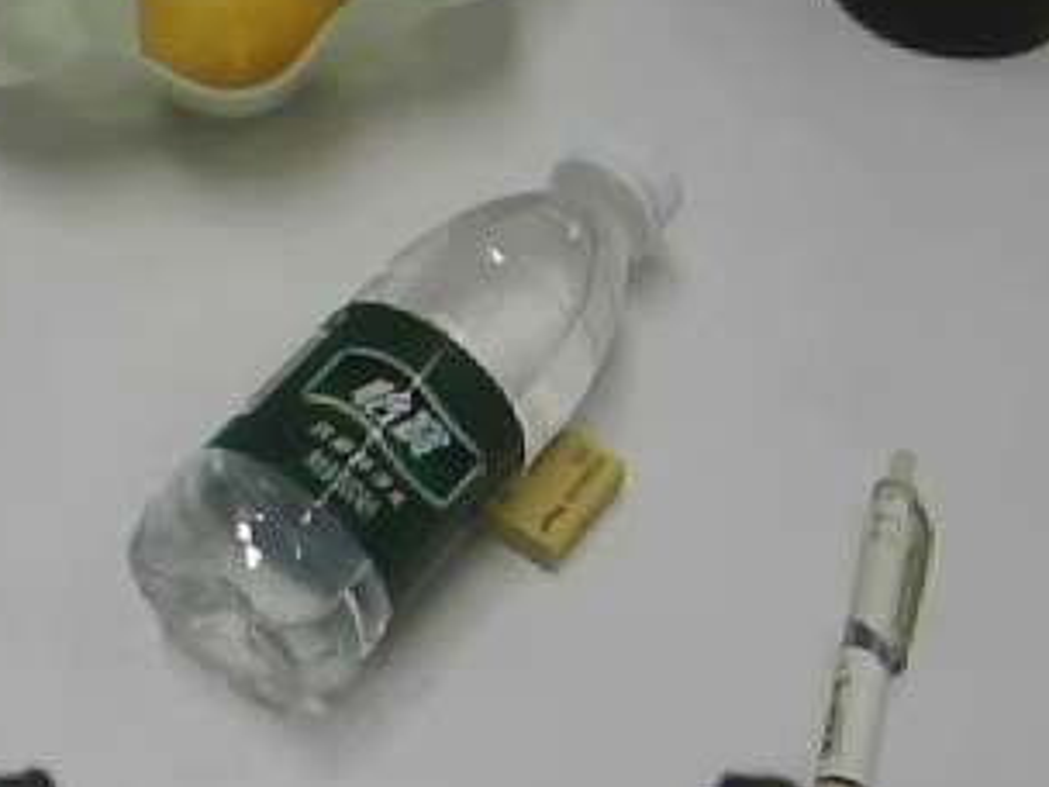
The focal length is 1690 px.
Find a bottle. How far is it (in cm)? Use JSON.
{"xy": [326, 502], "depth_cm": 35.8}
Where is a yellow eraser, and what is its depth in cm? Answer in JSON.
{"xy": [550, 505], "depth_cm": 40.8}
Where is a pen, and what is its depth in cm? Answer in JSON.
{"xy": [895, 547], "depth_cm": 40.2}
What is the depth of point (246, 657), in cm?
37.9
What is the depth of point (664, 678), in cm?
39.2
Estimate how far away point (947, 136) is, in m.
0.494
